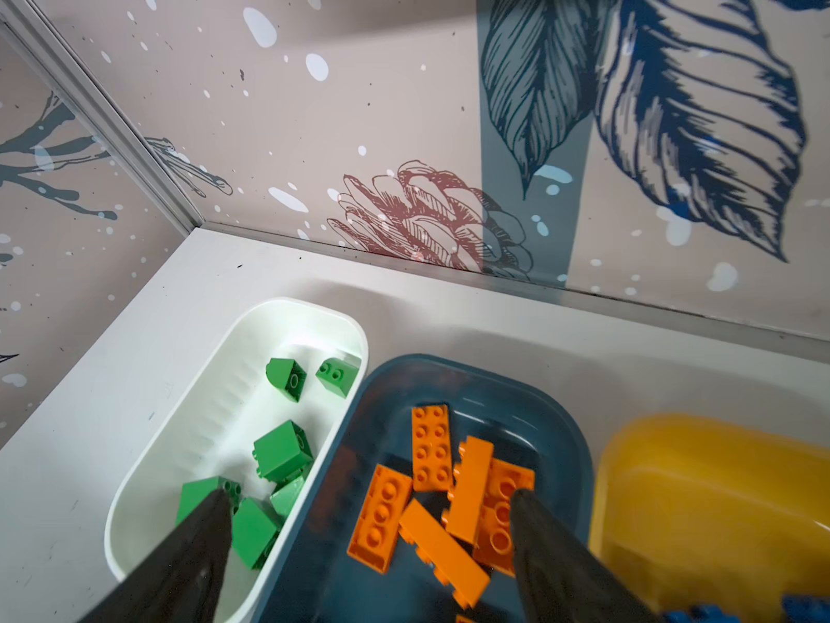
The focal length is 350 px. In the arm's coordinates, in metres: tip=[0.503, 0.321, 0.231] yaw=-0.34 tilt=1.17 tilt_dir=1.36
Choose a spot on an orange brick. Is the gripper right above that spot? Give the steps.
Orange brick: at (374, 537)
Going straight down, the gripper lands at: (447, 565)
Gap right in the image ≈ -0.056 m
Gap up in the image ≈ 0.020 m
Image right, in the arm's axes = (cos(yaw), sin(yaw)) = (cos(-0.34), sin(-0.34)) = (0.943, -0.333)
Image up, in the arm's axes = (-sin(yaw), cos(yaw)) = (0.333, 0.943)
Move = gap right × image right + gap up × image up = -0.056 × (0.943, -0.333) + 0.020 × (0.333, 0.943) = (-0.046, 0.038) m
New position = tip + move = (0.503, 0.321) + (-0.046, 0.038) = (0.457, 0.359) m
Length of the move = √((-0.046)² + 0.038²) = 0.060 m
Lined up (within 0.02 m)? 0.060 ≥ 0.02, so no
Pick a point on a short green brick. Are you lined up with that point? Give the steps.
Short green brick: at (256, 524)
Going straight down, the gripper lands at: (447, 565)
Gap right in the image ≈ -0.147 m
Gap up in the image ≈ 0.030 m
Image right, in the arm's axes = (cos(yaw), sin(yaw)) = (cos(-0.34), sin(-0.34)) = (0.943, -0.333)
Image up, in the arm's axes = (-sin(yaw), cos(yaw)) = (0.333, 0.943)
Move = gap right × image right + gap up × image up = -0.147 × (0.943, -0.333) + 0.030 × (0.333, 0.943) = (-0.129, 0.077) m
New position = tip + move = (0.503, 0.321) + (-0.129, 0.077) = (0.374, 0.398) m
Length of the move = √((-0.129)² + 0.077²) = 0.150 m
Lined up (within 0.02 m)? 0.150 ≥ 0.02, so no
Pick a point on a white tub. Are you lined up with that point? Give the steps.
White tub: at (232, 407)
Going straight down, the gripper lands at: (447, 565)
Gap right in the image ≈ -0.211 m
Gap up in the image ≈ 0.138 m
Image right, in the arm's axes = (cos(yaw), sin(yaw)) = (cos(-0.34), sin(-0.34)) = (0.943, -0.333)
Image up, in the arm's axes = (-sin(yaw), cos(yaw)) = (0.333, 0.943)
Move = gap right × image right + gap up × image up = -0.211 × (0.943, -0.333) + 0.138 × (0.333, 0.943) = (-0.153, 0.200) m
New position = tip + move = (0.503, 0.321) + (-0.153, 0.200) = (0.350, 0.521) m
Length of the move = √((-0.153)² + 0.200²) = 0.252 m
Lined up (within 0.02 m)? 0.252 ≥ 0.02, so no
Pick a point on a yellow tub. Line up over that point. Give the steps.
Yellow tub: at (730, 520)
Going straight down, the gripper lands at: (447, 565)
Gap right in the image ≈ 0.178 m
Gap up in the image ≈ 0.017 m
Image right, in the arm's axes = (cos(yaw), sin(yaw)) = (cos(-0.34), sin(-0.34)) = (0.943, -0.333)
Image up, in the arm's axes = (-sin(yaw), cos(yaw)) = (0.333, 0.943)
Move = gap right × image right + gap up × image up = 0.178 × (0.943, -0.333) + 0.017 × (0.333, 0.943) = (0.174, -0.043) m
New position = tip + move = (0.503, 0.321) + (0.174, -0.043) = (0.677, 0.278) m
Length of the move = √(0.174² + (-0.043)²) = 0.179 m
Already lined up (within 0.02 m)? 0.179 ≥ 0.02, so no
